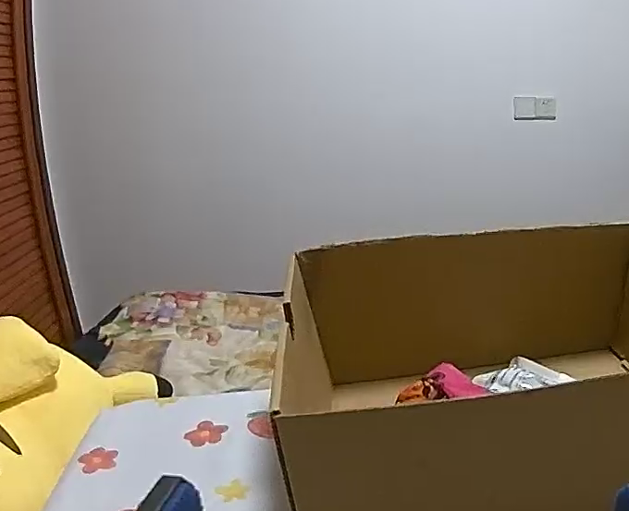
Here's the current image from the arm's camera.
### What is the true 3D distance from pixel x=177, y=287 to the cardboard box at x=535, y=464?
2.16 m

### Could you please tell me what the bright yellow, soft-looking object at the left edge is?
A plush toy

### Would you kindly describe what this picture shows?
An open cardboard box with a few colourful items inside stands beside a white floral surface and a yellow plush toy, with a patterned cover and a plain pale wall behind.

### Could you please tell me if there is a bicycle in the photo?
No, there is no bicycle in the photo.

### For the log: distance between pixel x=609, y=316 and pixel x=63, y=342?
1.15 m

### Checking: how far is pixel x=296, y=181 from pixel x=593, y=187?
1.18 m

